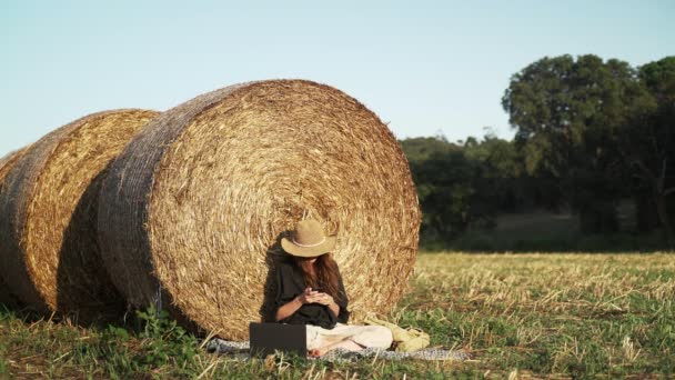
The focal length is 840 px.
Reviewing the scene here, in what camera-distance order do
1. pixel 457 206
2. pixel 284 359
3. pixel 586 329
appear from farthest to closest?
1. pixel 457 206
2. pixel 586 329
3. pixel 284 359

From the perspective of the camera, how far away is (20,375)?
621 centimetres

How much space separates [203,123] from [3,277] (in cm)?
371

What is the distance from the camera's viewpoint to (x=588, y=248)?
103ft

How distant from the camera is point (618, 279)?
11.7 m

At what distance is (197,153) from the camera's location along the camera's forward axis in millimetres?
7195

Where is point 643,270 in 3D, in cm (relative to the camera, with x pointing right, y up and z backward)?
(488, -129, -1349)

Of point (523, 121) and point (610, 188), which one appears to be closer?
point (610, 188)

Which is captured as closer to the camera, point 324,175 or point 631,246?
point 324,175

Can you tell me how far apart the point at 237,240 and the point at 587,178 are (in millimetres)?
28131

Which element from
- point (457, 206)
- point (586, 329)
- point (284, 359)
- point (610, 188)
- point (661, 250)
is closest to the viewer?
point (284, 359)

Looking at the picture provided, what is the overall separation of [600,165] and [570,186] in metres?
1.76

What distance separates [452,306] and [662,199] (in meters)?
24.5

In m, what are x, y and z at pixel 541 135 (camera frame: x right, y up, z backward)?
(11.13, 3.00, -46.16)

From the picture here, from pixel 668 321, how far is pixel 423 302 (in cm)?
301

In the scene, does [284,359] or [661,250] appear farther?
[661,250]

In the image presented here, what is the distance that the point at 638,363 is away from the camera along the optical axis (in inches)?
229

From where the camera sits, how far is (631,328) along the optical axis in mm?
7258

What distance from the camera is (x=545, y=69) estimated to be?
165ft

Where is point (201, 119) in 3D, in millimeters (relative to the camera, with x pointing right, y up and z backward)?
(-1157, 600, -7191)

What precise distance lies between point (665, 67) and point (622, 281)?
3345 centimetres

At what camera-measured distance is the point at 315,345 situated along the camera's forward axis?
6.67 metres

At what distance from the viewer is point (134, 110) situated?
9.34m
